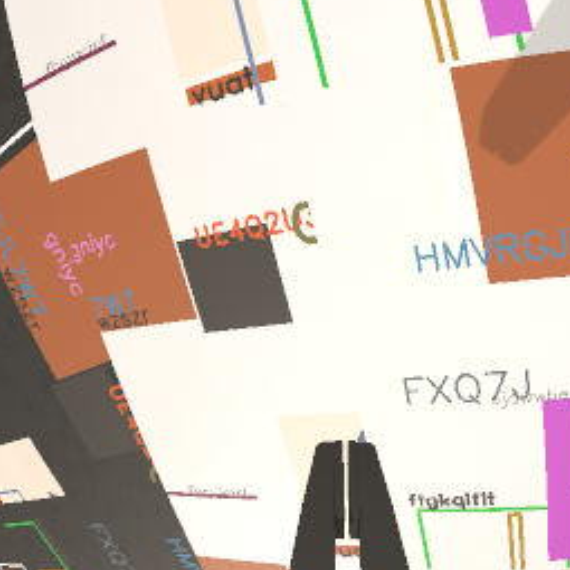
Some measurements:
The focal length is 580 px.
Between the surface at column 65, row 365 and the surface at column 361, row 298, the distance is 5 inches.
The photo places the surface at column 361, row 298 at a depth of 6 inches.
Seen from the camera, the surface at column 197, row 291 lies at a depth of 7 inches.
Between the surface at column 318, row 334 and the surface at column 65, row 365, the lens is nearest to the surface at column 318, row 334.
